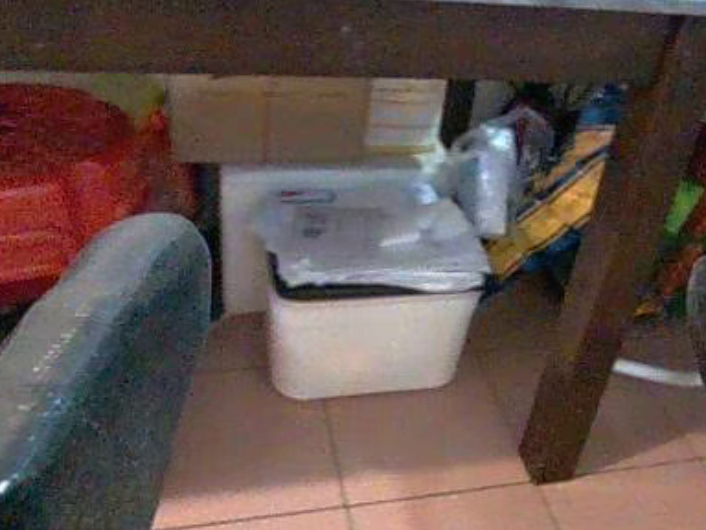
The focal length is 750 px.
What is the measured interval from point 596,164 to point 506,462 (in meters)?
0.46

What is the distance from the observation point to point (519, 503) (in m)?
1.07

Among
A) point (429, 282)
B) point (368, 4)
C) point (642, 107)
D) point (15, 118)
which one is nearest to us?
point (368, 4)

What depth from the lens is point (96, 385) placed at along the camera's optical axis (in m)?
0.07

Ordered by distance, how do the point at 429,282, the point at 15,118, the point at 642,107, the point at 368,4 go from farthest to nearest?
the point at 429,282 > the point at 15,118 > the point at 642,107 > the point at 368,4

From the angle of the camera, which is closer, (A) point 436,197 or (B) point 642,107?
(B) point 642,107

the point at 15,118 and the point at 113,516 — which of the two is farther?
the point at 15,118

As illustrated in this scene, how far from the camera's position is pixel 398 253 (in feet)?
3.55

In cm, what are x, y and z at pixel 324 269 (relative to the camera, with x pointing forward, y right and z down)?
(103.8, -3.7, 0.5)

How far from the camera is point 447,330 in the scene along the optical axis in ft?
3.74

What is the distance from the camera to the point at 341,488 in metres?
1.07

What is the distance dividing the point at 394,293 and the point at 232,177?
0.31 m

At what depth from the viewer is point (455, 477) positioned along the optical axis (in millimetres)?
1102

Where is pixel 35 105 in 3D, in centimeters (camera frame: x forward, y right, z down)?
(91.1, -37.8, -19.2)

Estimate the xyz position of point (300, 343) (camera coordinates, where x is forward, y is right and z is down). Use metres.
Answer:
(1.103, -0.073, 0.112)

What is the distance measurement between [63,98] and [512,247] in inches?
27.36

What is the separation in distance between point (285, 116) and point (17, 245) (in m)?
0.46

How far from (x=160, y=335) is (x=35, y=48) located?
58.5 centimetres

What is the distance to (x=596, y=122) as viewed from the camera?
3.533ft

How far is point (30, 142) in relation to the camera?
0.85 meters

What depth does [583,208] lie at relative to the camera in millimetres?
1117

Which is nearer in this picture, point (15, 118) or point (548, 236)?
point (15, 118)

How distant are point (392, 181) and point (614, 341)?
0.44m
